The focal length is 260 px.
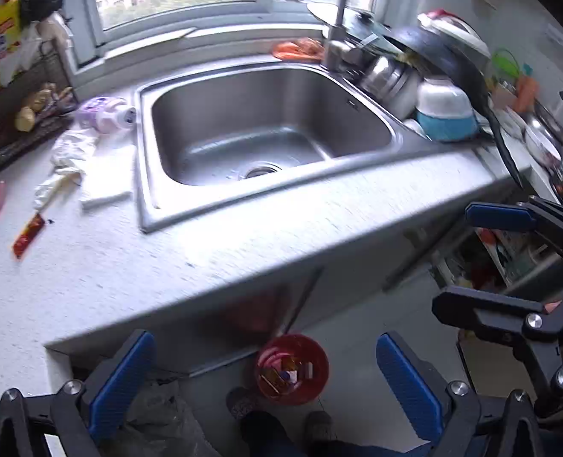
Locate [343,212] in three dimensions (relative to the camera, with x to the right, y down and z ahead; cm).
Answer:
(6.8, -1.8, 28.5)

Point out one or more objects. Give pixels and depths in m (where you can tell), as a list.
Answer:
- countertop (98,276): 0.215 m
- steel sink (260,140): 0.652 m
- crumpled white wrapper (59,182): 0.278 m
- red bin (293,368): 0.772 m
- red wrapper (27,235)

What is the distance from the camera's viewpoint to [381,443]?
0.68 meters

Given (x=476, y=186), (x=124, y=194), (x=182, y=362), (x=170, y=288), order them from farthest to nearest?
(x=182, y=362) → (x=476, y=186) → (x=124, y=194) → (x=170, y=288)

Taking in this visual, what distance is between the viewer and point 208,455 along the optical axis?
0.53 metres

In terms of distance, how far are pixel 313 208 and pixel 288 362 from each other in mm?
680

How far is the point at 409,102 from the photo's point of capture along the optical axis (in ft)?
1.49

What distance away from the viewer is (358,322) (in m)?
0.96

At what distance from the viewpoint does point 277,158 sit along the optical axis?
0.62 metres

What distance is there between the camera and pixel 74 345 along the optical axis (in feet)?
0.60

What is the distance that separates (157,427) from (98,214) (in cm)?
63.0

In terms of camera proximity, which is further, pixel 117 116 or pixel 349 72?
pixel 349 72

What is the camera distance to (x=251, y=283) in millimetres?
240

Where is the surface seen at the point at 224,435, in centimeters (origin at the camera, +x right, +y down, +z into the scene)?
(-18.4, 70.6, 67.0)

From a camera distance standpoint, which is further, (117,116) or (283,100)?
(283,100)

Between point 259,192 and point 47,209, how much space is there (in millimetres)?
303

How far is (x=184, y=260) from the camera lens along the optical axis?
0.23 metres

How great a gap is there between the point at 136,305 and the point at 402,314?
1.07 m
